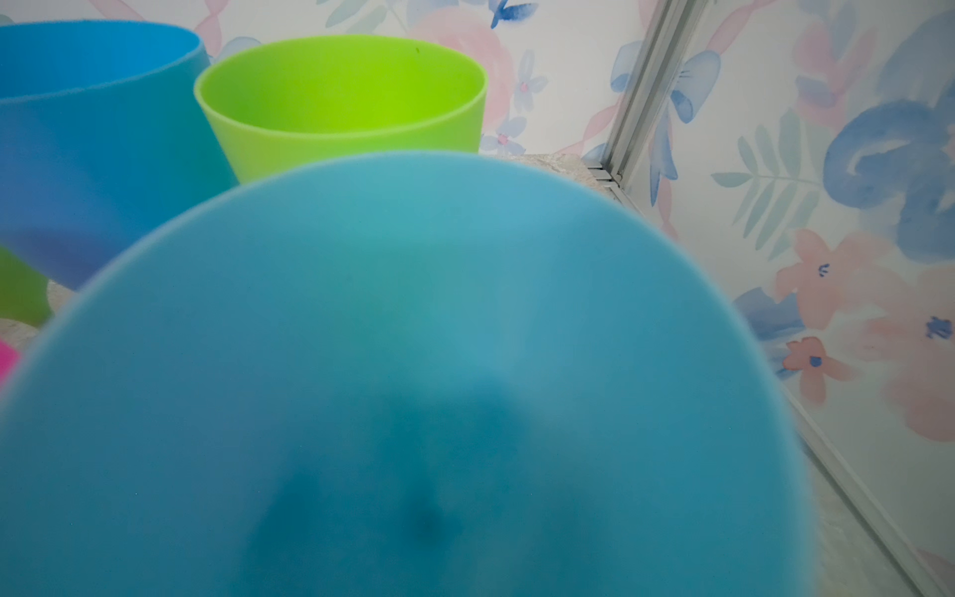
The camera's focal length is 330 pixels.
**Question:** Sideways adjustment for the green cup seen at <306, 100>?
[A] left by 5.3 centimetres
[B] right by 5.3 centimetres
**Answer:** [A]

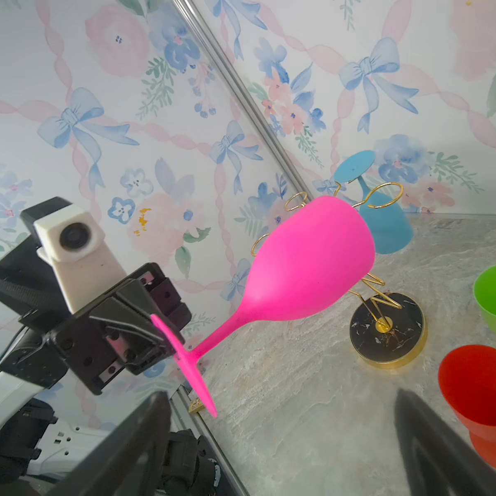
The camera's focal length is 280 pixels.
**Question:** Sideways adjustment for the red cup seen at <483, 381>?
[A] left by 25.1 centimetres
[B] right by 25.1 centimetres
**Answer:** [B]

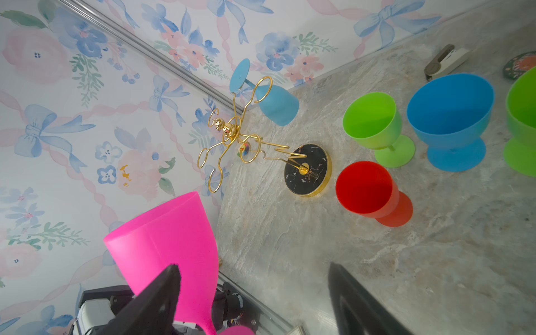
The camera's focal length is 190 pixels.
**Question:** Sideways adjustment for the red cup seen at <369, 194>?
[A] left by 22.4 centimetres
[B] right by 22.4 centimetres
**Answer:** [B]

